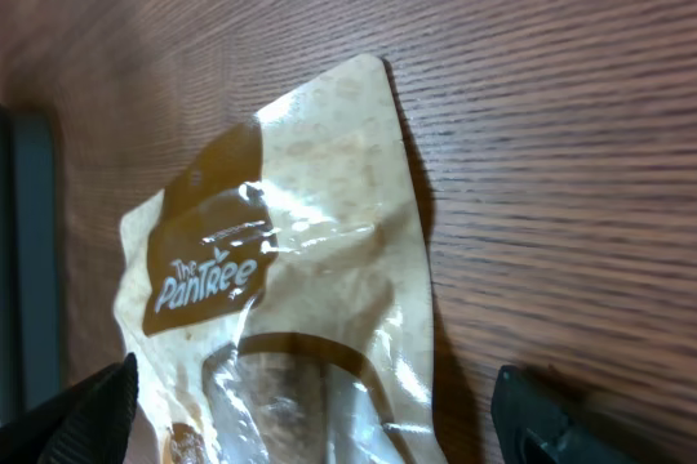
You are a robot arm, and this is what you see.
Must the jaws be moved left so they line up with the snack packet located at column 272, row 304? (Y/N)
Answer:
Y
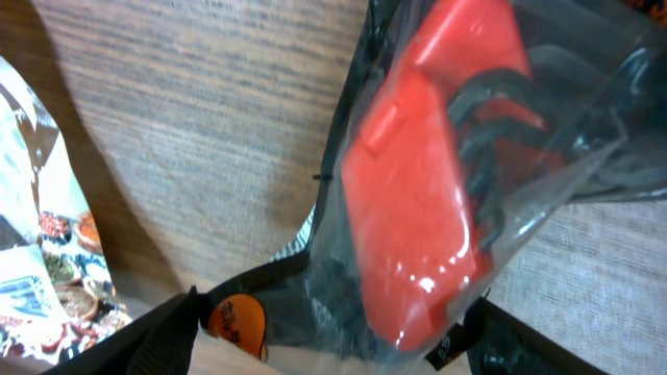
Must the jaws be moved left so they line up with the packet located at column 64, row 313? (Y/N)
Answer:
Y
